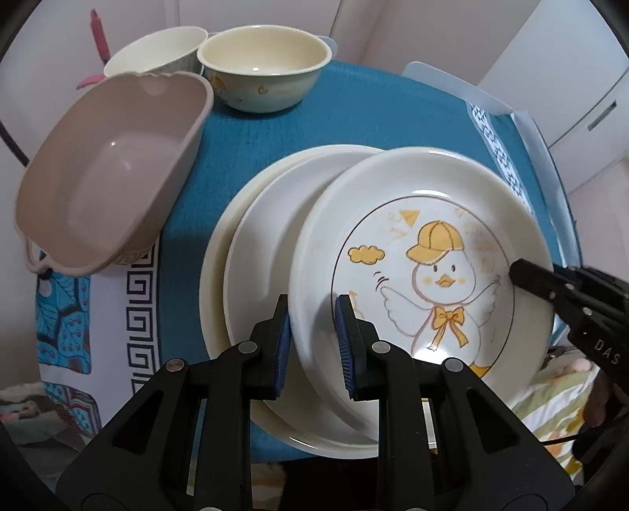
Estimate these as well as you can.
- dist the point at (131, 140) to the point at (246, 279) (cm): 19.3
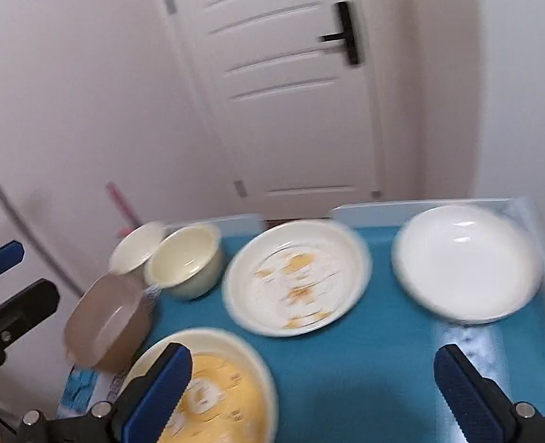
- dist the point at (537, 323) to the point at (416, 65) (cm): 102.3
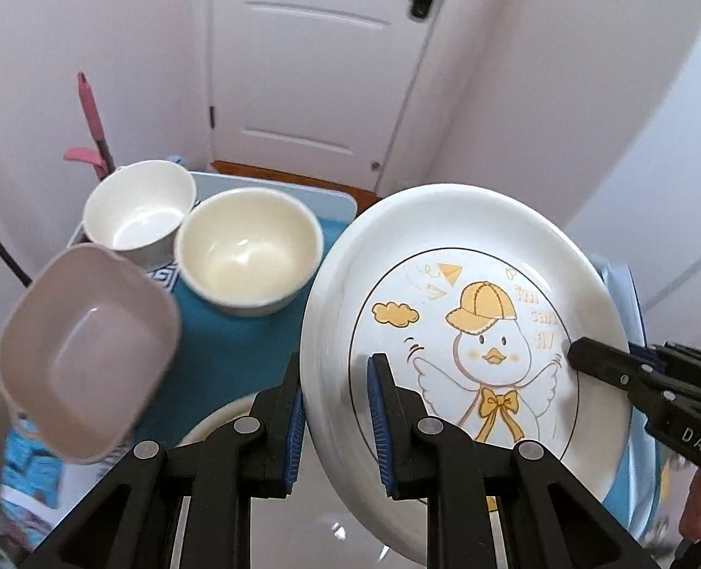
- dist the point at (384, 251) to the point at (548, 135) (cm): 62.8
